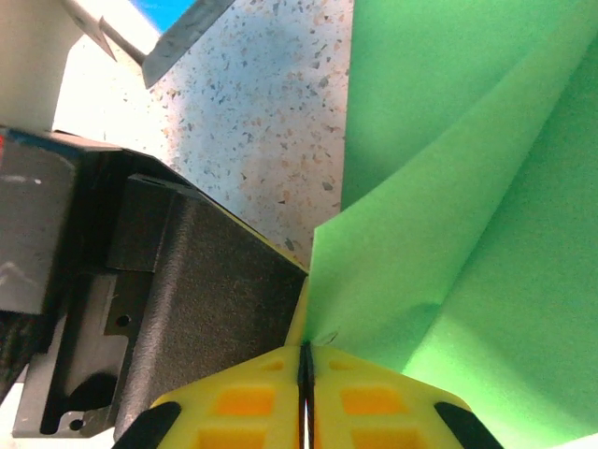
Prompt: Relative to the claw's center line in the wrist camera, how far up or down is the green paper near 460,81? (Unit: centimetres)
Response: Up: 6.4 centimetres

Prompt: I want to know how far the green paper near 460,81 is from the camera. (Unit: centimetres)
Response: About 10.0 centimetres

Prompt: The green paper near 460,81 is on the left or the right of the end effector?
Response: Right

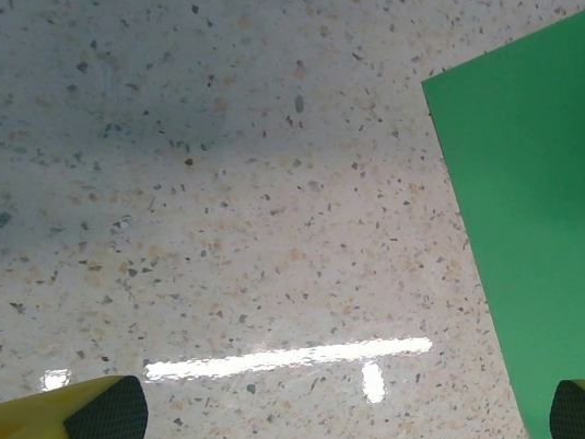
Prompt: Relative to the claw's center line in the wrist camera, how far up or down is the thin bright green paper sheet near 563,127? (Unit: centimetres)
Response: Up: 3.3 centimetres

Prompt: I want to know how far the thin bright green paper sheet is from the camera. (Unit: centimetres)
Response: About 18.6 centimetres

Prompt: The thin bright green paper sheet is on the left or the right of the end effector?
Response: Right

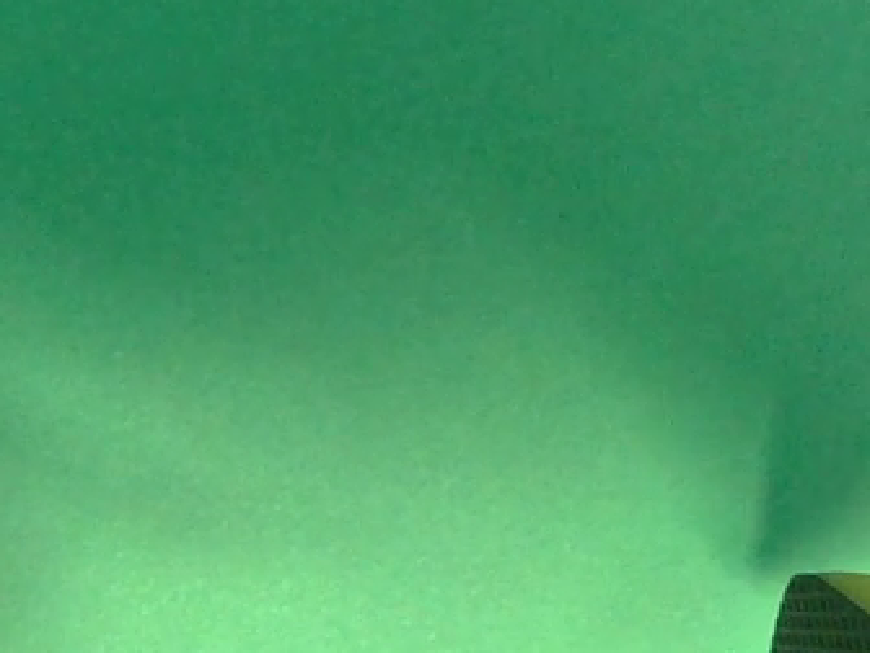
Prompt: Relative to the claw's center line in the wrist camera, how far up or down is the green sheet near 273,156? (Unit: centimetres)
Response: Up: 4.2 centimetres

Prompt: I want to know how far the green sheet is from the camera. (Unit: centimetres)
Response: About 8.1 centimetres

